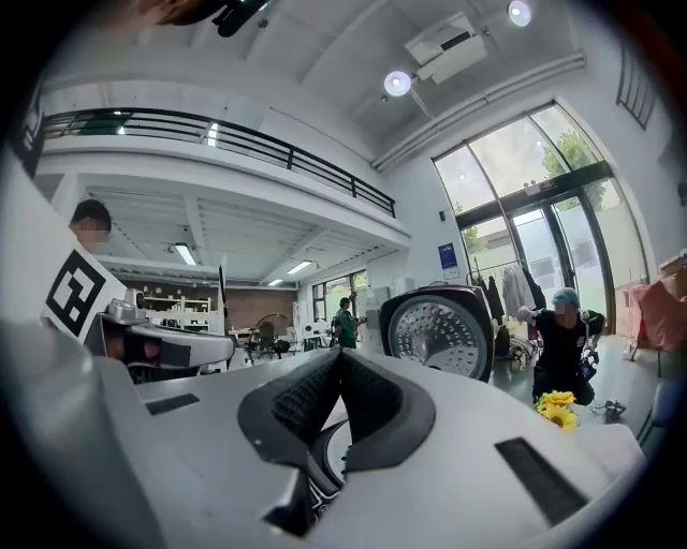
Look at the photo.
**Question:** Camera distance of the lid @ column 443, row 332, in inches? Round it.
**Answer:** 12 inches

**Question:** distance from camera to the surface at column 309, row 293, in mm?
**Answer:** 5943 millimetres

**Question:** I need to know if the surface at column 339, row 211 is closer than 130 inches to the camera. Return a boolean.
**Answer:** true

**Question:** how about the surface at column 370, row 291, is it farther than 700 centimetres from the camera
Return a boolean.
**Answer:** false

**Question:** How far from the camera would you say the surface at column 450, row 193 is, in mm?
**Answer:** 2932 millimetres

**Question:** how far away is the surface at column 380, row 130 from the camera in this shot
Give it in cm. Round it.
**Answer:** 359 centimetres

